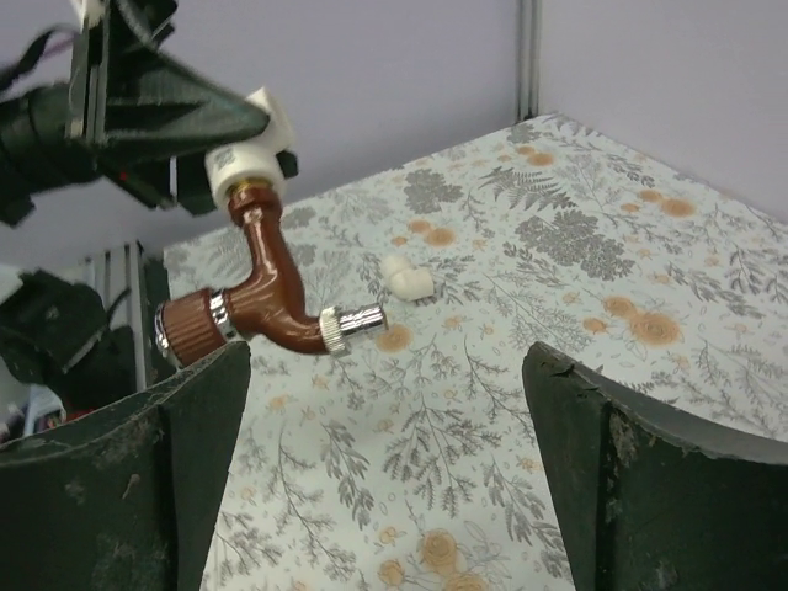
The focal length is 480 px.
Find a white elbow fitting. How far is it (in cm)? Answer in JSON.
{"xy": [250, 159], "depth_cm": 24.5}
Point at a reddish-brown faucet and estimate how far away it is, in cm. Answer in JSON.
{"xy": [195, 323], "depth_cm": 21.9}
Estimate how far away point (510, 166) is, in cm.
74.3
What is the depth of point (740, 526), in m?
0.06
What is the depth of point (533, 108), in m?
0.90
